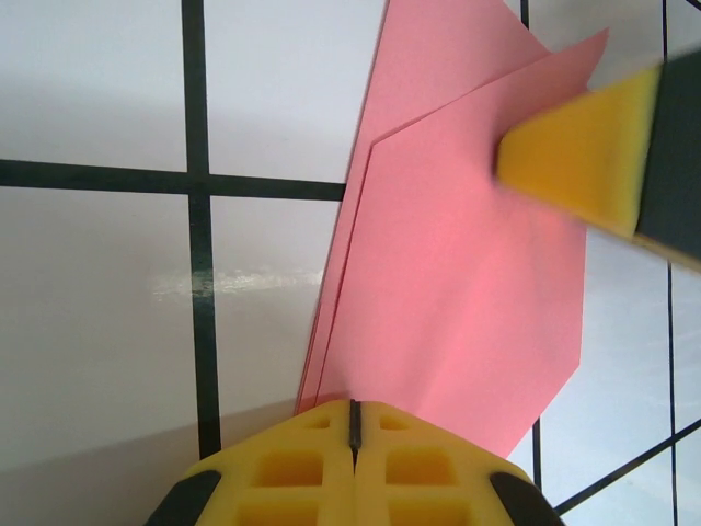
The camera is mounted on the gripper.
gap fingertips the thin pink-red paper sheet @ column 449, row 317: 1.5 inches
